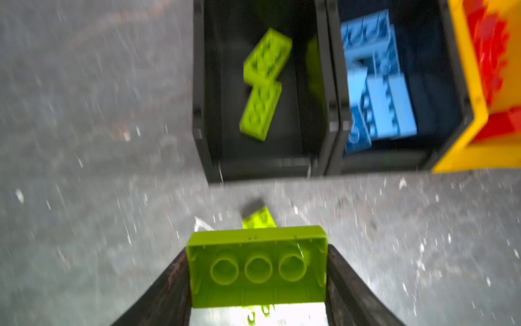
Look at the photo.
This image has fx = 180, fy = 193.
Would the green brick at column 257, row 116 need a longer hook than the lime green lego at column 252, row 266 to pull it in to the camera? yes
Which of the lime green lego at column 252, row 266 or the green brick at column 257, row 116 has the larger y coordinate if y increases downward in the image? the lime green lego
